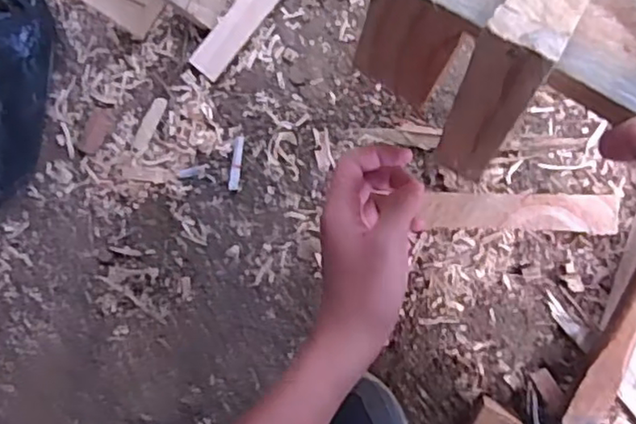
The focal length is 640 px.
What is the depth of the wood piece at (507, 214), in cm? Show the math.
Opposite edges: (421, 211), (619, 215)
Actual size ≈ 16.4 cm
Size in the image = √((619 − 421)² + (215 − 211)²) = 198 px
Distance = focal length × actual size ÷ size in the image = 640 × 16.4 ÷ 198 = 53.0 cm
